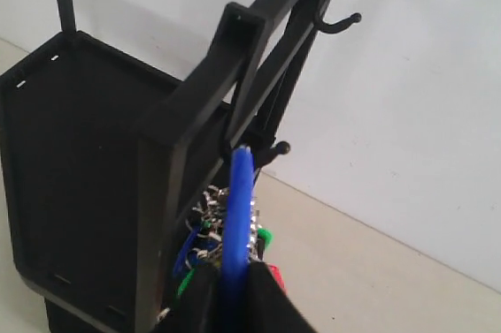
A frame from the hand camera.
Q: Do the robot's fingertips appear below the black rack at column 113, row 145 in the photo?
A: yes
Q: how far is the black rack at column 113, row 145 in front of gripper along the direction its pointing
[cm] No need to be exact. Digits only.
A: 26
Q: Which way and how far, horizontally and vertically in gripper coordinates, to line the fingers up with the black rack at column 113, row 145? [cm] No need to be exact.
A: left 10, down 3
